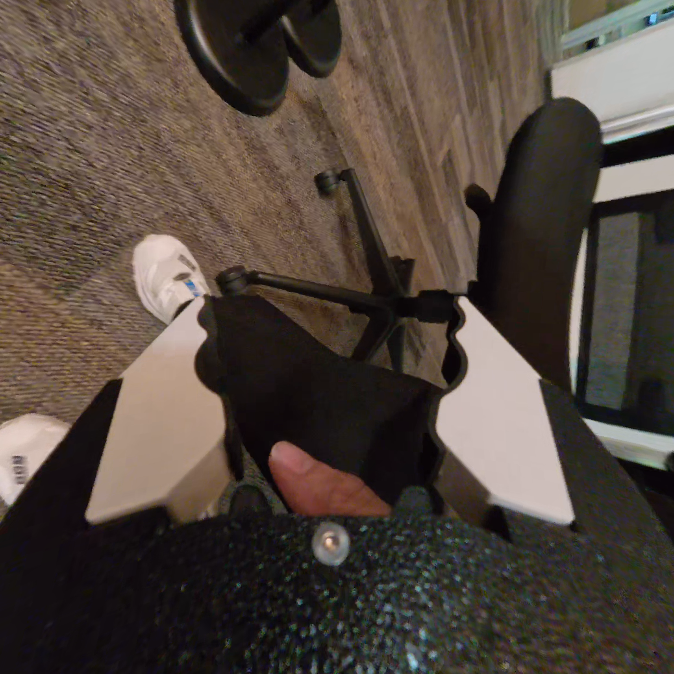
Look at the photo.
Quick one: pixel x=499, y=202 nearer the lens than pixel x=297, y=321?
Yes

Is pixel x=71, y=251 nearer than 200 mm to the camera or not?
No

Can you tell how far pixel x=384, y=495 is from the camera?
Roughly 189 mm

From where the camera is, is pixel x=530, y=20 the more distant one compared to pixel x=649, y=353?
Yes

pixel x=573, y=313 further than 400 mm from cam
Yes

